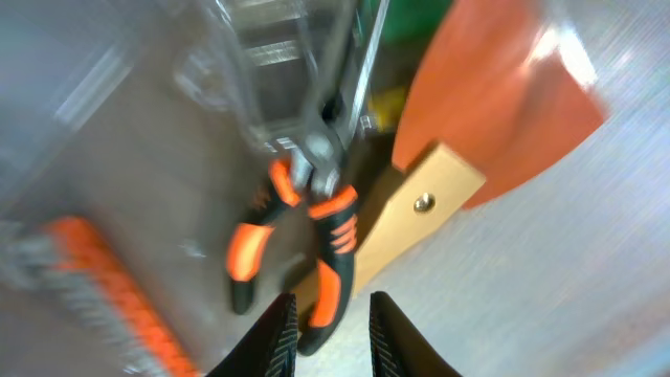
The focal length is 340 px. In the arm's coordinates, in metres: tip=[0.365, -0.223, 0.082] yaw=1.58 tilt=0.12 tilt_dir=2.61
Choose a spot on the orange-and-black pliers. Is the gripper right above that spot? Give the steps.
Orange-and-black pliers: at (333, 213)
Where the gripper would land: (326, 235)
Offset right in the picture ~ 0.003 m
Offset up in the picture ~ 0.010 m
Picture right, in the arm's axes = (cos(yaw), sin(yaw)) = (cos(1.58), sin(1.58)) = (-0.009, 1.000)
Picture up, in the arm's axes = (-sin(yaw), cos(yaw)) = (-1.000, -0.009)
Move = offset right * picture right + offset up * picture up = 0.003 * (-0.009, 1.000) + 0.010 * (-1.000, -0.009) = (-0.010, 0.003) m
Target = tip + move = (0.365, -0.223) + (-0.010, 0.003) = (0.355, -0.220) m
Distance to move = sqrt((-0.010)**2 + 0.003**2) = 0.010 m
Lined up (within 0.02 m)? 0.010 < 0.02, so yes
